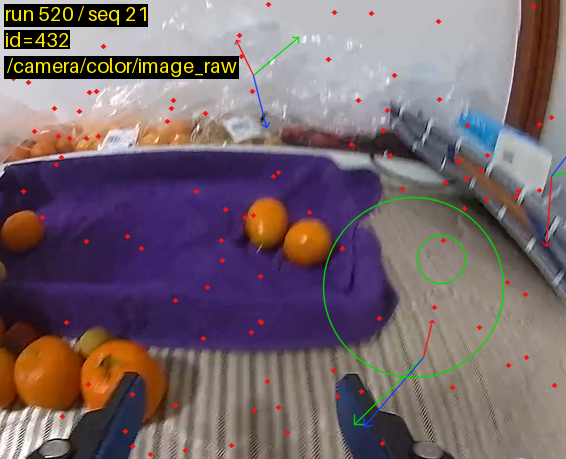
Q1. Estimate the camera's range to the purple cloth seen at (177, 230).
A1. 284 mm

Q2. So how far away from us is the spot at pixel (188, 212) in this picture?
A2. 307 mm

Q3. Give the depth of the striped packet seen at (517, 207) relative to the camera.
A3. 289 mm

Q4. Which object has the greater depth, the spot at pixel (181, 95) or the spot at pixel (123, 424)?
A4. The spot at pixel (181, 95)

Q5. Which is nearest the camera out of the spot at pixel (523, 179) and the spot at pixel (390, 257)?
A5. The spot at pixel (390, 257)

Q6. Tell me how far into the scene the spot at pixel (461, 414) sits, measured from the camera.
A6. 165 mm

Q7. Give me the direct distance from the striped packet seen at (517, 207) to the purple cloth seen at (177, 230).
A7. 314 mm

